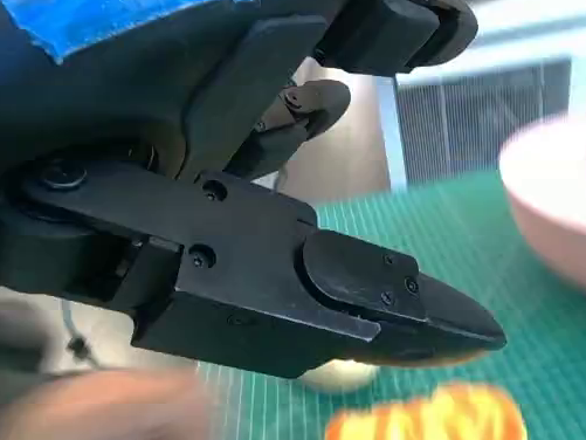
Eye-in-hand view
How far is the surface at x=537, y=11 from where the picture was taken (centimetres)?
The estimated depth of the surface at x=537, y=11 from the camera is 95.4 cm.

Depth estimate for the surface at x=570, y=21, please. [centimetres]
The surface at x=570, y=21 is at a depth of 97.2 cm.

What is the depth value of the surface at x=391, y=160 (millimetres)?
The estimated depth of the surface at x=391, y=160 from the camera is 1520 mm.

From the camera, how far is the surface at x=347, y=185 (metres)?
The distance from the camera to the surface at x=347, y=185 is 1.965 m.

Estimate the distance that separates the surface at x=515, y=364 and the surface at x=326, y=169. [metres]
The actual distance between the surface at x=515, y=364 and the surface at x=326, y=169 is close to 1.854 m.

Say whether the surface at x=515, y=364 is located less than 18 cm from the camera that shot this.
no

